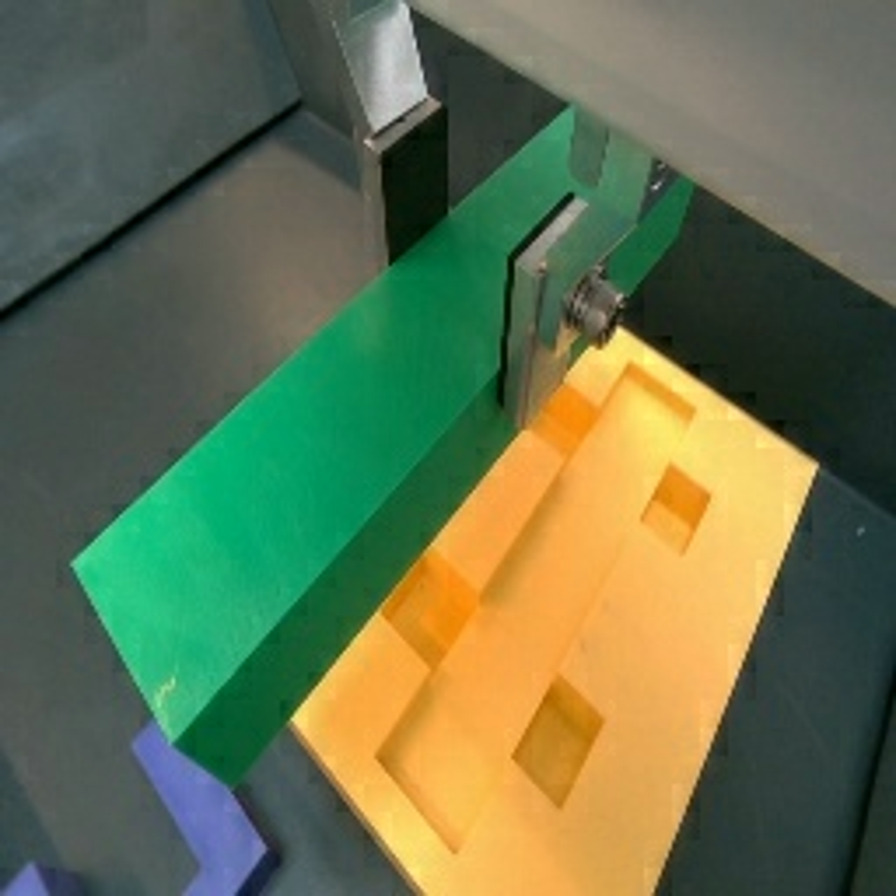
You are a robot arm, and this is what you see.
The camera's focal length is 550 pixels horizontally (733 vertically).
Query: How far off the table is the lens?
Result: Roughly 0.275 metres
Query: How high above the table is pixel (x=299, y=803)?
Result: Roughly 0.000 metres
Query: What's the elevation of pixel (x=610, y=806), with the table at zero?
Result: Roughly 0.055 metres
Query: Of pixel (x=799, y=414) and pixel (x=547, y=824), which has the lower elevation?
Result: Pixel (x=799, y=414)
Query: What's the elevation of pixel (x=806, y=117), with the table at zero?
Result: Roughly 0.248 metres
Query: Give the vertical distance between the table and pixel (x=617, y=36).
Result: Roughly 0.247 metres
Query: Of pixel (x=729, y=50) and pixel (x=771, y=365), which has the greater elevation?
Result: Pixel (x=729, y=50)
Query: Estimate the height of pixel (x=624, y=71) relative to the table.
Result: Roughly 0.244 metres
